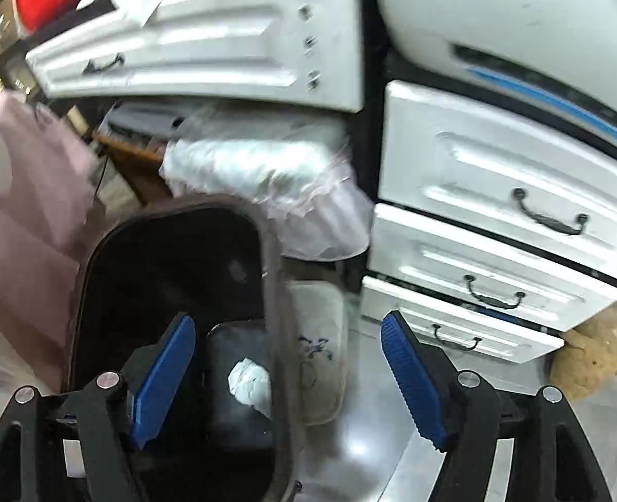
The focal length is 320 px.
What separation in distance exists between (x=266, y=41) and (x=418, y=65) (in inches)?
5.89

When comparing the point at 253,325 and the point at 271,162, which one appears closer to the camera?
the point at 271,162

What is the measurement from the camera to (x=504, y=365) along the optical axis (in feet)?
2.060

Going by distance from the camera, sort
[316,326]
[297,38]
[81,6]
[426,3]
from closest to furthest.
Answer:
[426,3] < [297,38] < [81,6] < [316,326]

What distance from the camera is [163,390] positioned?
8.1cm

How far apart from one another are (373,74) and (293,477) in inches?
13.67

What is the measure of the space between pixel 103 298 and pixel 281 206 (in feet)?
0.860

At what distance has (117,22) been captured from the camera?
27.6 centimetres

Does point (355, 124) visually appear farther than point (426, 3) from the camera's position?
Yes

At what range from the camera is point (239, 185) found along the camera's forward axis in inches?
17.18

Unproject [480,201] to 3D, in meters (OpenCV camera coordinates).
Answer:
(0.209, -0.057, 0.337)

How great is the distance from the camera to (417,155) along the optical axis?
0.323m

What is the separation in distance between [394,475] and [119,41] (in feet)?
3.129

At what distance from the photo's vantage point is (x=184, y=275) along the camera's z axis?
1.292 feet

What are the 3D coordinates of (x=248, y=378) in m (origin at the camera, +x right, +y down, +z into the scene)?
(-0.090, 0.197, 0.455)

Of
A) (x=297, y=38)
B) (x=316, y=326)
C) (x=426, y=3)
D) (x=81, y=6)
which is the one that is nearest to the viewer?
(x=426, y=3)

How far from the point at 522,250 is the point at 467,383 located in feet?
1.224

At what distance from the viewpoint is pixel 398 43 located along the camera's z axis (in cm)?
22.8

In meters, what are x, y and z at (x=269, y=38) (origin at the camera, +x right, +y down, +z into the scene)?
(-0.036, -0.207, 0.256)

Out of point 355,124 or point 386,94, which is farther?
point 355,124

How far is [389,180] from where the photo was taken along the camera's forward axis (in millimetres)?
376

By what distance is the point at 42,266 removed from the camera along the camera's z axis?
20.7cm

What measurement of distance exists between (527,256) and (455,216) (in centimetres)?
12.3
